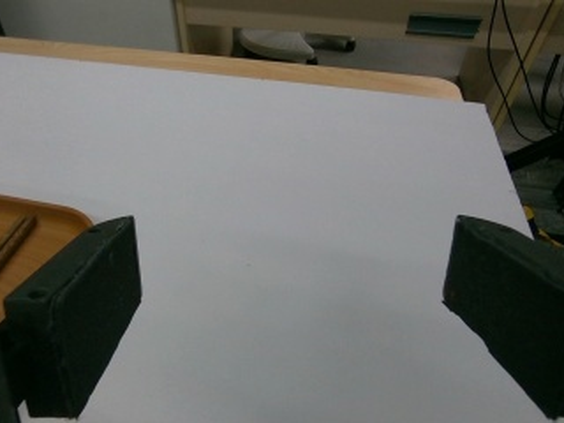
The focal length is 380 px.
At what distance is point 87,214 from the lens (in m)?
0.225

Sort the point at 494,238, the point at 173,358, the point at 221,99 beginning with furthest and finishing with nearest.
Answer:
the point at 221,99
the point at 173,358
the point at 494,238

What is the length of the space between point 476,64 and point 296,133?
5.359ft

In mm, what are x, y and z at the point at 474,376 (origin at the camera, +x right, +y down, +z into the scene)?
(80, 69, 164)

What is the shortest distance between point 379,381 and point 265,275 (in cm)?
7.2

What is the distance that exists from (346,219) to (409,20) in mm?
1200

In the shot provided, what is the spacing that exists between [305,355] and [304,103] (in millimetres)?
228

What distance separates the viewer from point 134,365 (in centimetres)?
15.8

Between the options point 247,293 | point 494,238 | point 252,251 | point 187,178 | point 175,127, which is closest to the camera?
point 494,238

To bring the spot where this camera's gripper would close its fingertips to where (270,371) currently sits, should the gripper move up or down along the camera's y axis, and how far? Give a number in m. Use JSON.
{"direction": "down", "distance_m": 0.061}

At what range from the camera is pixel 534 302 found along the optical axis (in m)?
0.074

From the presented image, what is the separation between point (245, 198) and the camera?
240 millimetres

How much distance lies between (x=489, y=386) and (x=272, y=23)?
1.346 meters

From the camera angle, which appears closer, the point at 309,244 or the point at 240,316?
the point at 240,316

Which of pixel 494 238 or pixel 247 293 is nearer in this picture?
pixel 494 238

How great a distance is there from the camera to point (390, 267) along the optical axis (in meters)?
0.205

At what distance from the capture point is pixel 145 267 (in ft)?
0.650

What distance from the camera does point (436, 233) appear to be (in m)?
0.224

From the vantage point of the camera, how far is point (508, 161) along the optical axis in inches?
44.82

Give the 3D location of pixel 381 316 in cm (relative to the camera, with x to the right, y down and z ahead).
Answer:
(4.7, 4.9, 18.3)

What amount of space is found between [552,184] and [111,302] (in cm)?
145.8

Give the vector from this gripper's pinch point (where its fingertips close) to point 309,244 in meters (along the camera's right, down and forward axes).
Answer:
(0.013, 0.012, 0.101)

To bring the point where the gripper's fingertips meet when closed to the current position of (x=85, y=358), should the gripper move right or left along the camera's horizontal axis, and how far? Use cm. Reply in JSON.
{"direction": "left", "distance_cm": 4.0}

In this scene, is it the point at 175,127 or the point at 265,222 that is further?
the point at 175,127

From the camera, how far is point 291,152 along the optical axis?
27.8cm

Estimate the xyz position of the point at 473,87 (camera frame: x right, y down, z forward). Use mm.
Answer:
(774, -505, 1593)

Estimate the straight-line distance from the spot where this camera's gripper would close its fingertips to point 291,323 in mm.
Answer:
80
